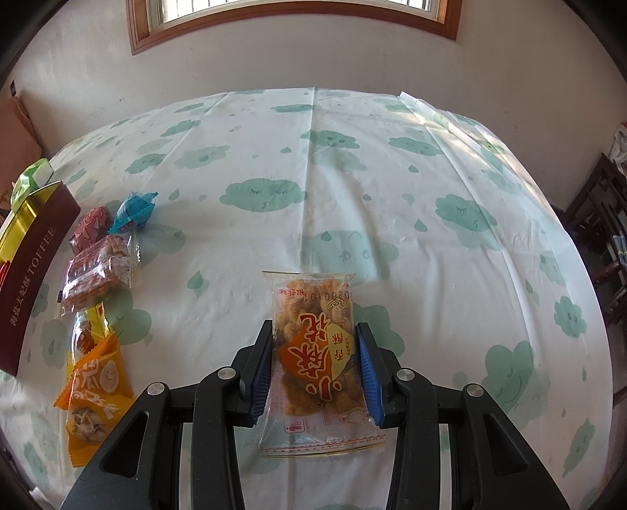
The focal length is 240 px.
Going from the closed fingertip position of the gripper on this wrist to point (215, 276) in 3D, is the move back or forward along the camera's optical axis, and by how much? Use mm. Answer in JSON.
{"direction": "forward", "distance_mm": 20}

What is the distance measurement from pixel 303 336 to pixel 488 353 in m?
0.123

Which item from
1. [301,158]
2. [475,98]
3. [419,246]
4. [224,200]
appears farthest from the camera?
[475,98]

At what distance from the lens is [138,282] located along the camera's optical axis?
144 millimetres

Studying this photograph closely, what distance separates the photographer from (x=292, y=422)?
0.097 metres

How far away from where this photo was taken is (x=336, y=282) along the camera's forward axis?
0.415 feet

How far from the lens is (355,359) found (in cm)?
10.5

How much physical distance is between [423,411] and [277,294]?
0.290 ft

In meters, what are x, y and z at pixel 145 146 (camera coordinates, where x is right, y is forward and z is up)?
(-0.255, 0.267, 0.180)

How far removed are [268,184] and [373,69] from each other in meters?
1.016

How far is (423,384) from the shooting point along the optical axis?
70 mm

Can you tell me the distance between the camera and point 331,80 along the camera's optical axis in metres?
0.837

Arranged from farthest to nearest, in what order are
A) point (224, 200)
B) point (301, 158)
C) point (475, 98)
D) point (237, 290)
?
point (475, 98), point (301, 158), point (224, 200), point (237, 290)

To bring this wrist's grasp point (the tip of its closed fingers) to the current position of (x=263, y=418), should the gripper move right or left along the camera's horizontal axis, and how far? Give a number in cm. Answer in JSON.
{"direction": "left", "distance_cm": 2.6}

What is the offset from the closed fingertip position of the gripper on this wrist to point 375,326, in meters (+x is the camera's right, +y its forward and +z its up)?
(0.034, 0.004, 0.002)

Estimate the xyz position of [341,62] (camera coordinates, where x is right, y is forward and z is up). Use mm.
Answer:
(116, 762, 877)

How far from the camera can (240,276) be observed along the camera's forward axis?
0.150 m

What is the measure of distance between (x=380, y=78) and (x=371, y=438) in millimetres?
1188

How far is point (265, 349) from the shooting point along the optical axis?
3.74 inches

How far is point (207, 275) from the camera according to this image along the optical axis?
14.9 centimetres

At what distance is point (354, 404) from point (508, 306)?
0.464 feet

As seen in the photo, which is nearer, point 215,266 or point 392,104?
point 215,266

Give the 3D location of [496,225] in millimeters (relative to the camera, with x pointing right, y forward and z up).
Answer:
(180, 187, 40)

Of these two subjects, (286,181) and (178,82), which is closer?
(286,181)

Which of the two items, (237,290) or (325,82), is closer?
(237,290)

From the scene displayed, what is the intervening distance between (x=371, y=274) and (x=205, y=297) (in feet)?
0.352

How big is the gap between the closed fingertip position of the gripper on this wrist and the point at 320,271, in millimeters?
41
